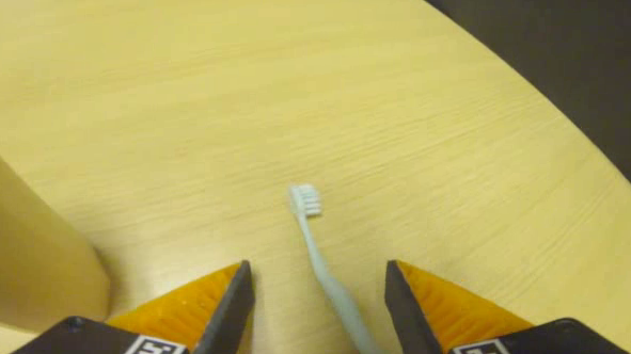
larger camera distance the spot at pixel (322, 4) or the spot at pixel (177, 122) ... The spot at pixel (322, 4)
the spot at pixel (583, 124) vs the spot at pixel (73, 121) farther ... The spot at pixel (583, 124)
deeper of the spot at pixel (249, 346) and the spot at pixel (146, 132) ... The spot at pixel (146, 132)
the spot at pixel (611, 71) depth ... 20.3 centimetres
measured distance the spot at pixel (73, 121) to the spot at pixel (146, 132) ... 6.8 centimetres
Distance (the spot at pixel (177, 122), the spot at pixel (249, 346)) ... 16.7 centimetres
